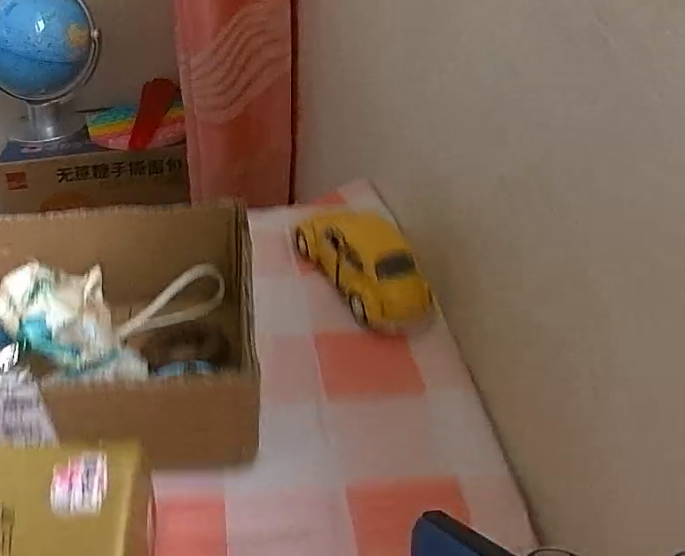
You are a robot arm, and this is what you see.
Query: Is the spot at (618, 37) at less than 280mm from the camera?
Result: yes
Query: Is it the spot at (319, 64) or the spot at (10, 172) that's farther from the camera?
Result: the spot at (10, 172)
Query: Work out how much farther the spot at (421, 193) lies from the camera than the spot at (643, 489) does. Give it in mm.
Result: 228mm
